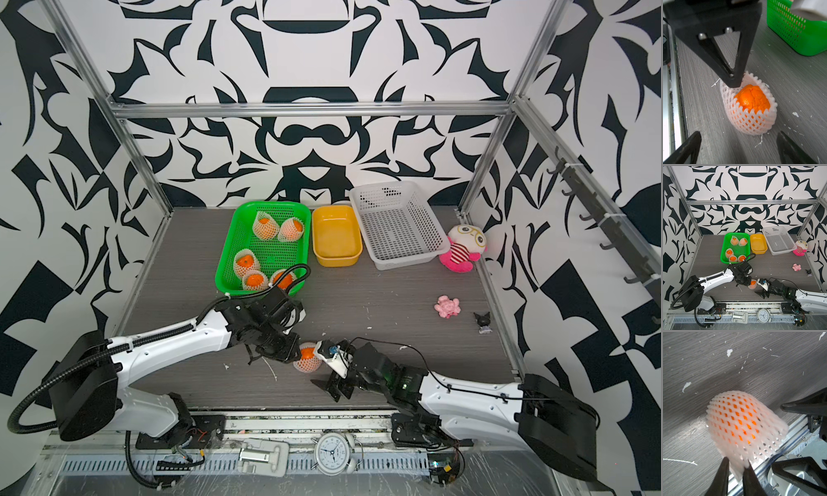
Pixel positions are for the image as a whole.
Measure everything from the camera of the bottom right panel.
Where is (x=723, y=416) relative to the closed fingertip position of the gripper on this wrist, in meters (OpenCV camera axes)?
(-0.011, -0.045, 0.001)

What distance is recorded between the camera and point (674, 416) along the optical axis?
11.2 cm

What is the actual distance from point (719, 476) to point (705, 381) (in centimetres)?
10.7

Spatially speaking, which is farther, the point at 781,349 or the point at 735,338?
the point at 781,349

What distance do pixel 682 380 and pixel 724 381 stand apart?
0.182 feet

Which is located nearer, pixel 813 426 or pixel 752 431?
pixel 752 431

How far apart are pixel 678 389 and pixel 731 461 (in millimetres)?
103

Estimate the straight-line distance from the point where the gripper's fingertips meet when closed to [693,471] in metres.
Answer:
0.104

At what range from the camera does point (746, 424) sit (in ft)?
0.291

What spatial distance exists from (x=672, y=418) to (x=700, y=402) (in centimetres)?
4.0

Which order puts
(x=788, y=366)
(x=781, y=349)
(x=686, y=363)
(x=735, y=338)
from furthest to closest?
(x=788, y=366)
(x=781, y=349)
(x=735, y=338)
(x=686, y=363)

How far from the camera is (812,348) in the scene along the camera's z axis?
0.216 meters

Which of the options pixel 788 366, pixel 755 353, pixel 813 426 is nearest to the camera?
pixel 755 353

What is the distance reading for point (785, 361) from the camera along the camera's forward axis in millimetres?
186

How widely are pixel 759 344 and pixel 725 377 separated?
7.6 centimetres

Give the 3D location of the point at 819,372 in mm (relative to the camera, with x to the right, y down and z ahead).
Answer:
(188, -100, 258)

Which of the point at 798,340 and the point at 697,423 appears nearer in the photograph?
the point at 697,423

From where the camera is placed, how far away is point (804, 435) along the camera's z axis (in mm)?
313

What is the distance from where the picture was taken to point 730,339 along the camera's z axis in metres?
0.123

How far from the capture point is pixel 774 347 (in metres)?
0.164

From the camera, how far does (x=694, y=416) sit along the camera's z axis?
0.412 feet

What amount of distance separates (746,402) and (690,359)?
86 mm

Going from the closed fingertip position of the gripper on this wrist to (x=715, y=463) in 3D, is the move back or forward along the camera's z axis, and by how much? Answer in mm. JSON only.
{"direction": "forward", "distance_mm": 73}

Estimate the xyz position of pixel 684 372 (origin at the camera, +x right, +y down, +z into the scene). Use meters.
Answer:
(-0.076, -0.048, 0.104)

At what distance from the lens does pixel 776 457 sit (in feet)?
0.878

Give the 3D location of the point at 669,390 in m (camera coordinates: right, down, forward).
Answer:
(-0.093, -0.027, 0.101)

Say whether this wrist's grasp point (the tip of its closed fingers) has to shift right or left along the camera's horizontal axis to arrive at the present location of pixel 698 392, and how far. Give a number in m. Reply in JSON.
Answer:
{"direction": "left", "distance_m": 0.053}
